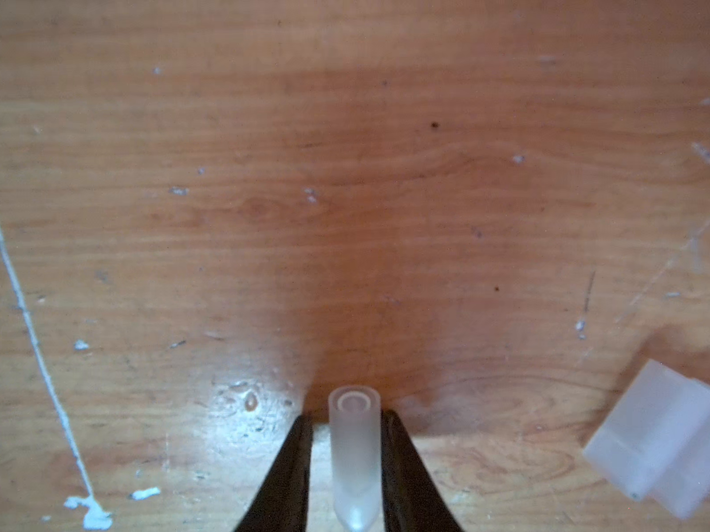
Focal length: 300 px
Distance between point [285, 382] and the held cap located at [355, 455] please
Answer: 2.9 cm.
Distance between point [19, 113] and point [309, 354] please
1) 10.2 cm 2) 2.1 cm 3) 4.6 cm
Answer: 1
Distance between point [496, 91] and point [7, 487] please
1) 13.4 cm 2) 9.1 cm 3) 19.7 cm 4) 6.2 cm
Answer: 3
Distance between point [659, 341] and point [366, 63] please
1) 23.1 cm 2) 16.4 cm 3) 11.6 cm 4) 8.2 cm
Answer: 3
From this vantage point, how far off is point [7, 487]?
1) 10.2 cm 2) 15.3 cm
Answer: 1
